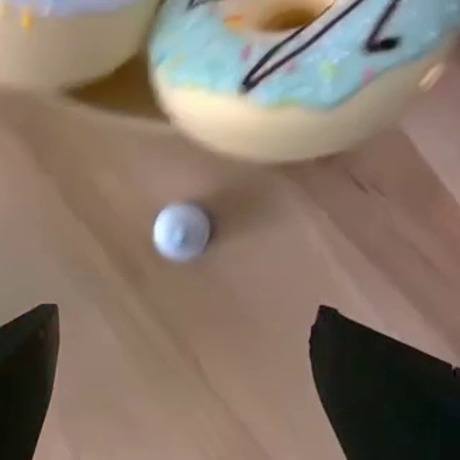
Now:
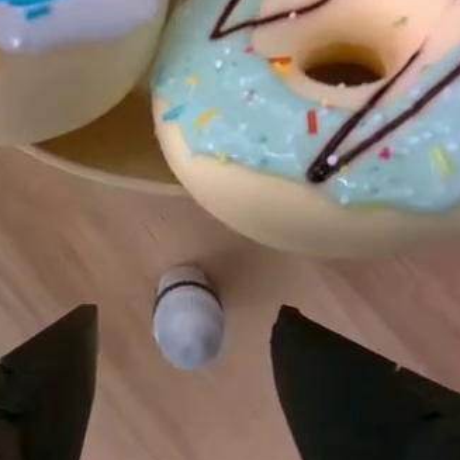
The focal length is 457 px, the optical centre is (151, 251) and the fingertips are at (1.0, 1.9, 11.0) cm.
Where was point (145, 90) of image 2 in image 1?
[144, 52]
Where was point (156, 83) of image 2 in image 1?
[150, 44]
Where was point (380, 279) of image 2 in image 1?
[355, 212]
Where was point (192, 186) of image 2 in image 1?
[172, 112]
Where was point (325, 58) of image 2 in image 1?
[276, 21]
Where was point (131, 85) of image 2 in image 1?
[133, 47]
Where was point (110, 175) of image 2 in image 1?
[121, 117]
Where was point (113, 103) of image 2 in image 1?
[119, 58]
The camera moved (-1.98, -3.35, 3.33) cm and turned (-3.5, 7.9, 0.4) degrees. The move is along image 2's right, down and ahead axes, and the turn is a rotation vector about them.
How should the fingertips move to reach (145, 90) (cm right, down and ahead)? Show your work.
Match in image 1: (144, 52)
Lens distortion: small
Corrected for the turn = (144, 52) rotated by (3.5, -7.9, -0.4) degrees = (78, 15)
Disparity in y = 15 - 90 = -75 px
Pixels from centre = 15 - 251 = -236 px
Depth = (focal length × move down - pixels from centre × move ahead) / disparity = (457 × (-3.35) - (-236) × 3.33) / (-75) = (-1530.95 - (-785.88)) / (-75) = -745.07 / (-75) = 9.9 cm
Right of the camera = (x - centre x) × depth / focal length = (145 - 151) × 9.9 / 457 = -0.1 cm
Down from the camera = (y - centre y) × depth / focal length = (90 - 251) × 9.9 / 457 = -3.5 cm
Offset = (right, down, depth) - fingertips = (-0.1, -3.5, 9.9) - (1.0, 1.9, 11.0) = (-1.1, -5.4, -1.1) cm
Between the fingers? no
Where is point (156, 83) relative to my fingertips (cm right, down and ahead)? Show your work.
Match in image 1: (150, 44)
Lens distortion: small
Corrected for the turn = (150, 44) rotated by (3.5, -7.9, -0.4) degrees = (84, 7)
Disparity in y = 7 - 83 = -76 px
Pixels from centre = 7 - 251 = -244 px
Depth = (focal length × move down - pixels from centre × move ahead) / disparity = (457 × (-3.35) - (-244) × 3.33) / (-76) = (-1530.95 - (-812.52)) / (-76) = -718.43 / (-76) = 9.5 cm
Right of the camera = (x - centre x) × depth / focal length = (156 - 151) × 9.5 / 457 = 0.1 cm
Down from the camera = (y - centre y) × depth / focal length = (83 - 251) × 9.5 / 457 = -3.5 cm
Offset = (right, down, depth) - fingertips = (0.1, -3.5, 9.5) - (1.0, 1.9, 11.0) = (-0.9, -5.4, -1.5) cm
Between the fingers? no
